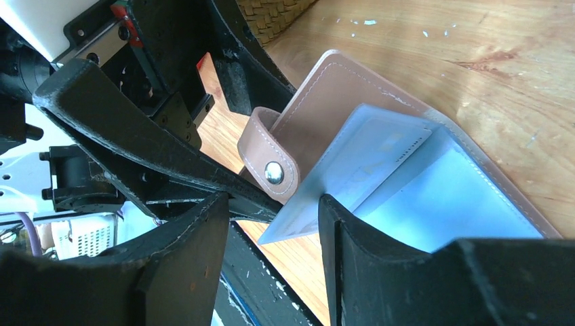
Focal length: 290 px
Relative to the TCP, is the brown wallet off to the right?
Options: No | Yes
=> Yes
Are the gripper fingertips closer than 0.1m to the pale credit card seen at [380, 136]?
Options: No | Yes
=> Yes
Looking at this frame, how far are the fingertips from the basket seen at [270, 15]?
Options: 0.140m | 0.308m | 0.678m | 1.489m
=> 0.140m
